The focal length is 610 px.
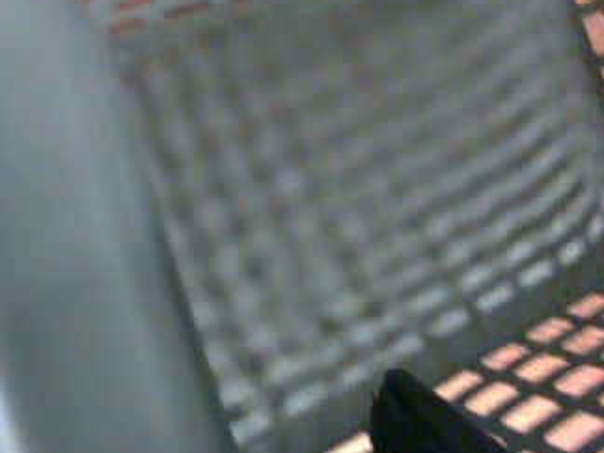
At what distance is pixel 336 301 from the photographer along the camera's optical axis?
0.347m

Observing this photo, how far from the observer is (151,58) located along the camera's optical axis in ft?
1.005

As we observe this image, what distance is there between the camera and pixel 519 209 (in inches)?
16.17

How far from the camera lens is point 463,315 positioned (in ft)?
1.256

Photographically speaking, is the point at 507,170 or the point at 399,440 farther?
the point at 507,170

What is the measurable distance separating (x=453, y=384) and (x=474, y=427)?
28.5 cm

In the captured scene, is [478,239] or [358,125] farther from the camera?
[478,239]

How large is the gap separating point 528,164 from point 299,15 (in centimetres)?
18.2

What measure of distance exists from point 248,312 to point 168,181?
3.17 inches

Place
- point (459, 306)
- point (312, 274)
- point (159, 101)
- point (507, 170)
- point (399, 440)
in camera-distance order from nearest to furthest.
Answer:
point (399, 440)
point (159, 101)
point (312, 274)
point (459, 306)
point (507, 170)

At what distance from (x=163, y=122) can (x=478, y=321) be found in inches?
8.76

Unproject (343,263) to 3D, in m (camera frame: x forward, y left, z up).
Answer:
(0.351, -0.022, -0.021)

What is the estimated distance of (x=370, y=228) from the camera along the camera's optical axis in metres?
0.361

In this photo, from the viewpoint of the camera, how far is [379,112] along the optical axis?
0.370 meters

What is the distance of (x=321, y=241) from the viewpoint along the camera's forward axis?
0.346 metres

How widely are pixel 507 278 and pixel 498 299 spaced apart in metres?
0.015

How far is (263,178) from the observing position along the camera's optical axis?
0.332 metres

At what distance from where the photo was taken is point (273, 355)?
326mm

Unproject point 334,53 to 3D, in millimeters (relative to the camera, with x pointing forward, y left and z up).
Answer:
(358, -18, 102)

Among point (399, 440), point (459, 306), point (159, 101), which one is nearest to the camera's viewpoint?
point (399, 440)

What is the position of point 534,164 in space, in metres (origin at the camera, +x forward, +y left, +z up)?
(0.419, -0.149, 0.041)

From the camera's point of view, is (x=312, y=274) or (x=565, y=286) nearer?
(x=312, y=274)

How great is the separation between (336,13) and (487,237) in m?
0.166
